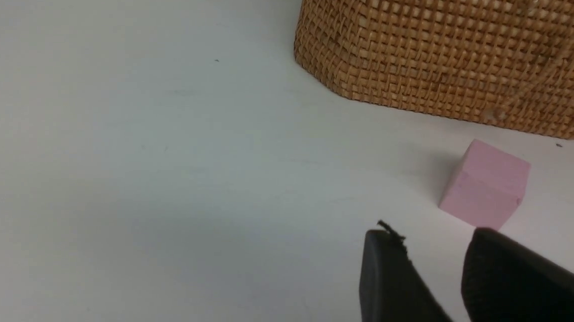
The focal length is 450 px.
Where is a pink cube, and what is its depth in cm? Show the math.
Position in the image: (487, 184)
Endpoints: (469, 223), (505, 152)
Apparent size = sqrt((505 - 469)^2 + (223 - 152)^2) = 80 px
True size ≈ 4.7 cm
Depth = focal length * true size / apparent size = 450 * 4.7 / 80 = 26.4 cm
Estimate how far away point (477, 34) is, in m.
0.29
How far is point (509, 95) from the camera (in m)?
0.32
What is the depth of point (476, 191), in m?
0.26
